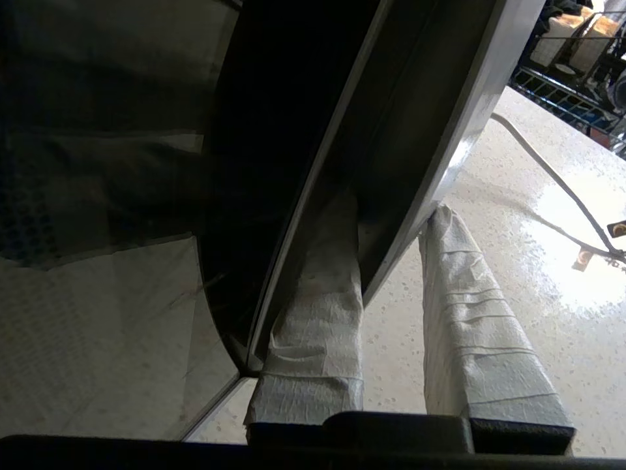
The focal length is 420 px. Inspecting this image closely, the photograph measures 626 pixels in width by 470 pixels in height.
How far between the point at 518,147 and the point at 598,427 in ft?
1.072

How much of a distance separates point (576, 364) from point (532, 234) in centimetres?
13.5

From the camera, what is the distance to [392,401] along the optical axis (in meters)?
0.252

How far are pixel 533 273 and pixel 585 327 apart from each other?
61 millimetres

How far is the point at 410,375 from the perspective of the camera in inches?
10.52

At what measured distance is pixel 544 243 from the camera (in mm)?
398

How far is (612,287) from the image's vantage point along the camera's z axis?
15.23 inches

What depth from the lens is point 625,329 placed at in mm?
355

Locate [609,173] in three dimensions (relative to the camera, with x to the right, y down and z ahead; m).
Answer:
(0.397, -0.083, 0.531)

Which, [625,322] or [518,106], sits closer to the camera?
[625,322]

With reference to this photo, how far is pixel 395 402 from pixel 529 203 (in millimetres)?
288

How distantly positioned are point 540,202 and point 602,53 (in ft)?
2.439

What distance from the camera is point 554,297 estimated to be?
356mm

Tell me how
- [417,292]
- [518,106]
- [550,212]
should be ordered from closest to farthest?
[417,292]
[550,212]
[518,106]

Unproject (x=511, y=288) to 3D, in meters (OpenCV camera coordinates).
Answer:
(0.171, 0.046, 0.350)

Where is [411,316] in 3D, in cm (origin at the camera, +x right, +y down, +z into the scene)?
(7.1, 5.9, 29.8)

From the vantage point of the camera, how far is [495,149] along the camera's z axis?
47.6cm

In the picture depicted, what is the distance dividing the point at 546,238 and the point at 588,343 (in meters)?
0.113

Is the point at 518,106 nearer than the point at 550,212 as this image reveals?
No

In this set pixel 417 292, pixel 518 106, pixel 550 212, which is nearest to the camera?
pixel 417 292

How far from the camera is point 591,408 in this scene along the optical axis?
0.955 ft

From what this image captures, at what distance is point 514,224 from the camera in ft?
1.321
